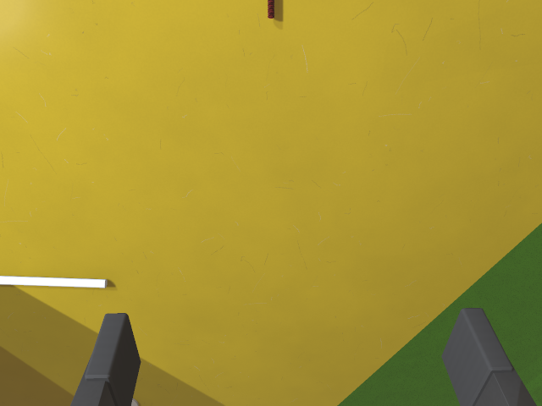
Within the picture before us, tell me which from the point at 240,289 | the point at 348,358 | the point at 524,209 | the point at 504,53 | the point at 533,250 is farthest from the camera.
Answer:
the point at 533,250

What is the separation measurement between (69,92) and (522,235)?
0.857 feet

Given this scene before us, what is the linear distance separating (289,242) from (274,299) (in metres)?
0.050

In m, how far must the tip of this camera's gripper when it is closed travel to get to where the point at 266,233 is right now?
0.149

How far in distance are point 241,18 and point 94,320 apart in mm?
226

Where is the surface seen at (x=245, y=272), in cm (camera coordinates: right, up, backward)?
(-1.6, -4.4, -28.3)

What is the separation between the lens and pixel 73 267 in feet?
0.913

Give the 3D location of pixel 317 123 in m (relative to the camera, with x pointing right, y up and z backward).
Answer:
(0.023, 0.040, -0.222)

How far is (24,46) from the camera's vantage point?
19.9cm

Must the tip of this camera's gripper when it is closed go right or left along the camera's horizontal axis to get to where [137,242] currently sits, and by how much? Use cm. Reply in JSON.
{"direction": "left", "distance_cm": 8.6}

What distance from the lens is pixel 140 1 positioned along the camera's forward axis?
7.41 inches

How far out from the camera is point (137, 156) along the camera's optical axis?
232 millimetres

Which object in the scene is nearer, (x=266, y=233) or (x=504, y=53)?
(x=504, y=53)

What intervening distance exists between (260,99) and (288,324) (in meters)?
0.168

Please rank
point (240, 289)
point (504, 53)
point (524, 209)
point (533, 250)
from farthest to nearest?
1. point (533, 250)
2. point (240, 289)
3. point (524, 209)
4. point (504, 53)

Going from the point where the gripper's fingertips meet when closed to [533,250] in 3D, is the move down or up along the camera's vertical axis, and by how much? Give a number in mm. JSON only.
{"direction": "down", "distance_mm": 115}

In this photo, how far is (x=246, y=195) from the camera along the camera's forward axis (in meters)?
0.248

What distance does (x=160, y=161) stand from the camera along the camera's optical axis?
0.769 feet

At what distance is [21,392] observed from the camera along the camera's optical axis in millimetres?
358

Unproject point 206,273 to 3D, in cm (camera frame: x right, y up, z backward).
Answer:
(-4.1, -4.5, -28.3)

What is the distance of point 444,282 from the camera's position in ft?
0.950

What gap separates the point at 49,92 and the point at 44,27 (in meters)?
0.030

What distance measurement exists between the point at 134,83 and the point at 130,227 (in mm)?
88

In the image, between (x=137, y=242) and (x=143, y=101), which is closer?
(x=143, y=101)

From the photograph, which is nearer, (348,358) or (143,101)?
(143,101)

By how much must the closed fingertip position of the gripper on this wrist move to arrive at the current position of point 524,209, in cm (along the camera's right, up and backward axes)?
(13.9, 3.1, -14.0)

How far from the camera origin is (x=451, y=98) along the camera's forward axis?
21.5 cm
